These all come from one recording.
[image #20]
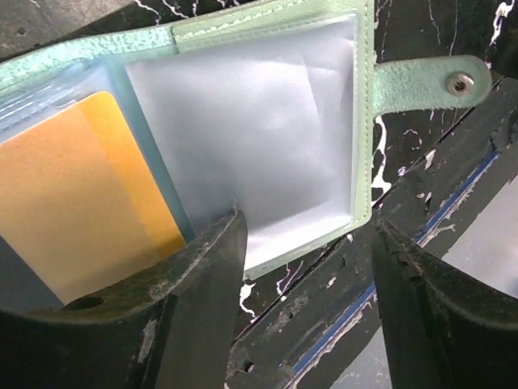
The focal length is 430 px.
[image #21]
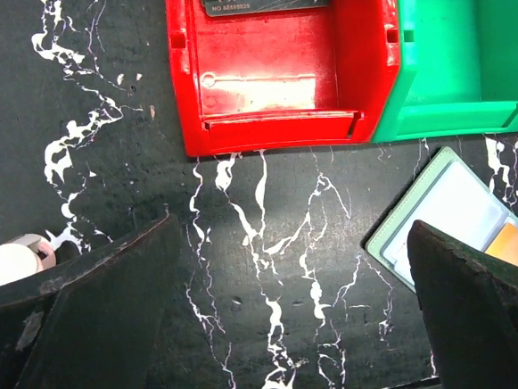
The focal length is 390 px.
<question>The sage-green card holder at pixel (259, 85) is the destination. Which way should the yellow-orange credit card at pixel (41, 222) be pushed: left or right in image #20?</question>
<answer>right</answer>
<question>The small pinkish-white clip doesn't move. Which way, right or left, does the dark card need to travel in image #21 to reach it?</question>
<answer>left</answer>
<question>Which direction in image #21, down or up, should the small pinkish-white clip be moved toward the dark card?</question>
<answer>up</answer>
